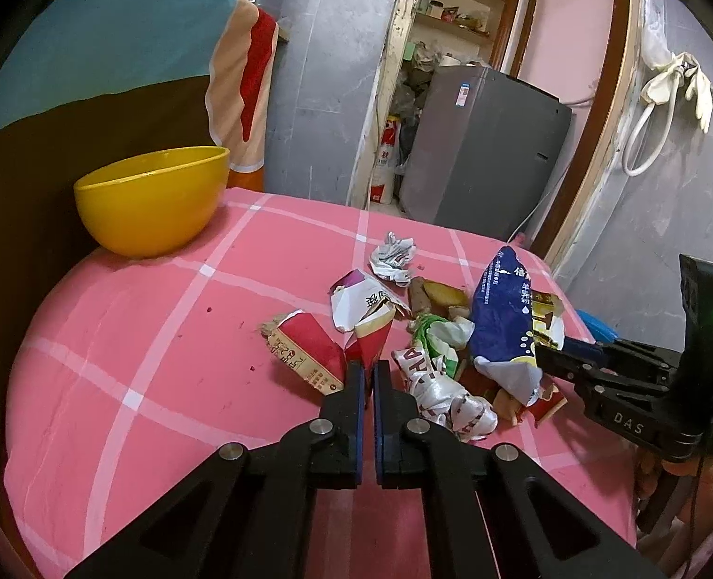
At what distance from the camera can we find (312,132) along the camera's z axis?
0.565 meters

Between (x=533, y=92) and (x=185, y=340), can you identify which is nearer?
(x=185, y=340)

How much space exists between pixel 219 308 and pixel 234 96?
1.088 ft

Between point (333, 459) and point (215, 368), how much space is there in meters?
0.091

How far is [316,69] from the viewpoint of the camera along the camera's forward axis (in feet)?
1.539

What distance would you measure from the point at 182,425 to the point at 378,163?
1.511 metres

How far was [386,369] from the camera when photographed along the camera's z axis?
110 mm

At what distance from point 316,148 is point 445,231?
1.368 ft

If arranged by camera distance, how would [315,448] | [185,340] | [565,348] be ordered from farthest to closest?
[565,348] → [185,340] → [315,448]

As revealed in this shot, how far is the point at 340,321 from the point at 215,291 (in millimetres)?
82

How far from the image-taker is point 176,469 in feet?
0.280

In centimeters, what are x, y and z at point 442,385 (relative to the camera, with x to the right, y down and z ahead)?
(3.9, 4.4, 12.4)

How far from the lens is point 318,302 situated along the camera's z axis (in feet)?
0.619

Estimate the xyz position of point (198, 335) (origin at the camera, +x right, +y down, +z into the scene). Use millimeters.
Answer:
(-87, 25, 140)

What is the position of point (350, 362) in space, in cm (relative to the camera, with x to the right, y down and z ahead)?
(-0.2, 2.9, 11.1)

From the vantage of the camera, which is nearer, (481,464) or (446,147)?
(481,464)

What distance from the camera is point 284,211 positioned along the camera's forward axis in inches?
10.24

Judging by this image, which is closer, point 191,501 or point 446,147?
point 191,501

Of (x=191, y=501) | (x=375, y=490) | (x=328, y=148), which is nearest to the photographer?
(x=191, y=501)

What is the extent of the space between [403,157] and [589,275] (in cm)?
112.4

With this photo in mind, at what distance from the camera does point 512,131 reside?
0.860 meters

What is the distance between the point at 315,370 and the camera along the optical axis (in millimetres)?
114

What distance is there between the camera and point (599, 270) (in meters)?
0.715
